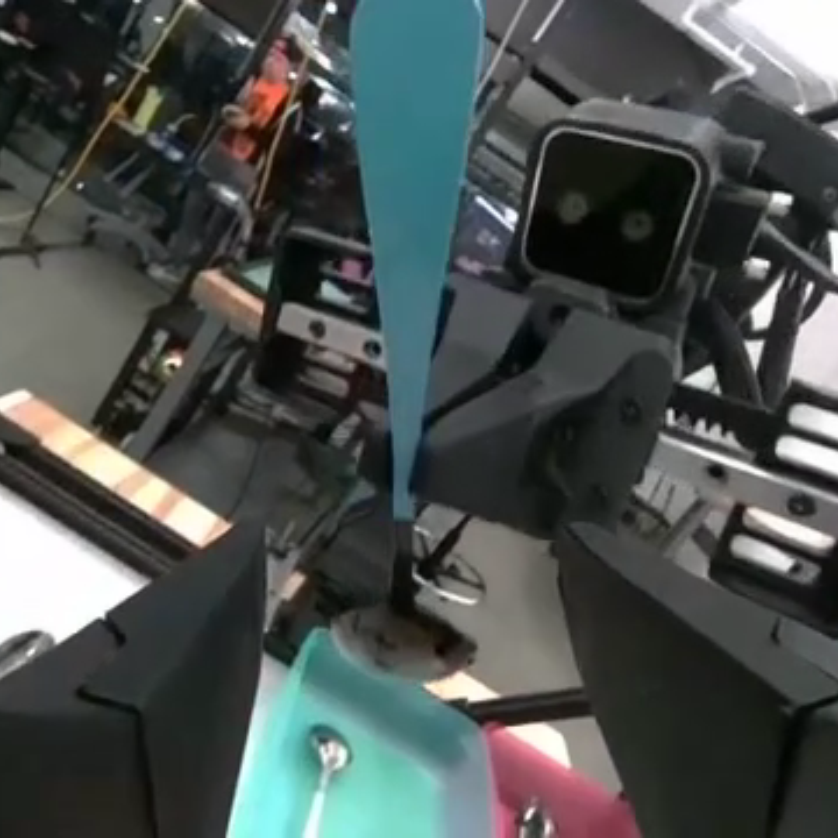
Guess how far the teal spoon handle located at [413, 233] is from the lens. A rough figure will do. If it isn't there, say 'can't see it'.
approximately 117 mm
